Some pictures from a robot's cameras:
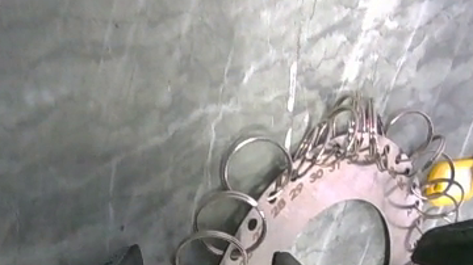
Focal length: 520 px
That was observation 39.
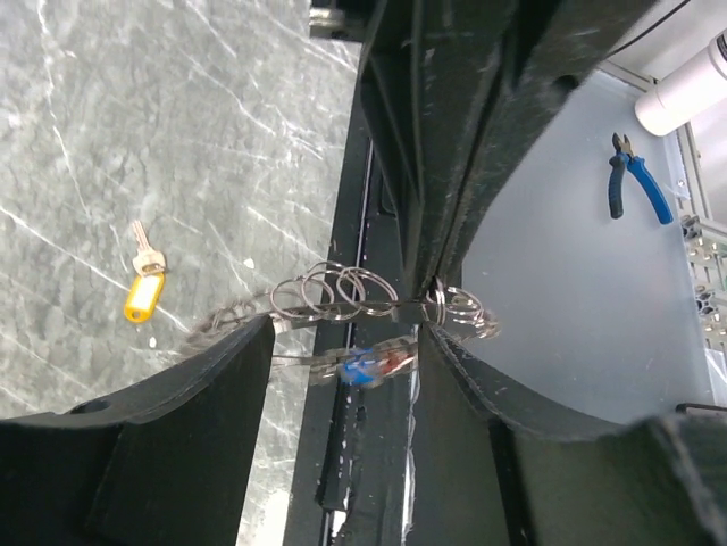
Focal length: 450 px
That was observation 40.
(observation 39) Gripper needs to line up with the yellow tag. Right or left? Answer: right
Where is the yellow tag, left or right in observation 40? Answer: left
